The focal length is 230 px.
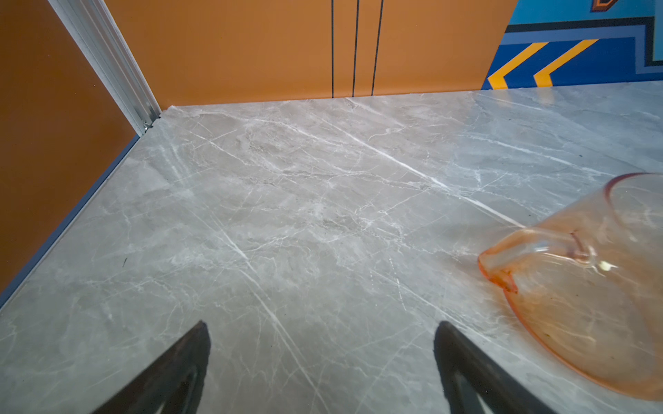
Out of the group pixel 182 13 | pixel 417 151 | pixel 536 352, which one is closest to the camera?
pixel 536 352

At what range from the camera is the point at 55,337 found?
0.557 ft

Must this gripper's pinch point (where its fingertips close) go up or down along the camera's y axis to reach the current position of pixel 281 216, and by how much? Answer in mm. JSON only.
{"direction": "up", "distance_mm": 38}

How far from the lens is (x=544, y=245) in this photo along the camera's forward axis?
0.412 ft

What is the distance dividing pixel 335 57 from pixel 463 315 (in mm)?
384

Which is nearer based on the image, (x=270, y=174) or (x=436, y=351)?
(x=436, y=351)

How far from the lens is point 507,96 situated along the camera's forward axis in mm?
380

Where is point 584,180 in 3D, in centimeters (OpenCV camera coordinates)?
(28.0, -2.1, 24.9)

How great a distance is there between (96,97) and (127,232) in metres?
0.236

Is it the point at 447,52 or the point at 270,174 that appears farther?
the point at 447,52

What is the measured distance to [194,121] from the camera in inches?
14.32

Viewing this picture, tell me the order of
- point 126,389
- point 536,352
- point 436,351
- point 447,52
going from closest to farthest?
point 126,389
point 436,351
point 536,352
point 447,52

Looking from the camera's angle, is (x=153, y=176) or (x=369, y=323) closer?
(x=369, y=323)

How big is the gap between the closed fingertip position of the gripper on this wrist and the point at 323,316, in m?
0.083

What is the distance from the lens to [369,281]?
0.188m

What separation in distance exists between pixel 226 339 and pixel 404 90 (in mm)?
448

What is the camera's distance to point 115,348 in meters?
0.163

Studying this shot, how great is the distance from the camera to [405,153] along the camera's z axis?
293 mm

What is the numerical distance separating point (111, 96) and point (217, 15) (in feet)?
0.659

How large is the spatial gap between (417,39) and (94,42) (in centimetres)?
48.0

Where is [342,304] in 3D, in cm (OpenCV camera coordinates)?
(1.4, 7.3, 17.7)

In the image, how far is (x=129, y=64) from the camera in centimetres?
36.9

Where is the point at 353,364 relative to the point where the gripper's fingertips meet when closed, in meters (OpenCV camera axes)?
(0.021, 0.048, 0.058)

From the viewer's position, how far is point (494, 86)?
1.414 feet

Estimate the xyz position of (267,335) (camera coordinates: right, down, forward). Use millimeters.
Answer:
(-40, 89, 165)

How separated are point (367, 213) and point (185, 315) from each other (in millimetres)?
174

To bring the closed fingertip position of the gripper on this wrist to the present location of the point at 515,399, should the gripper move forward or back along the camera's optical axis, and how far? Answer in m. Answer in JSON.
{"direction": "back", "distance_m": 0.036}
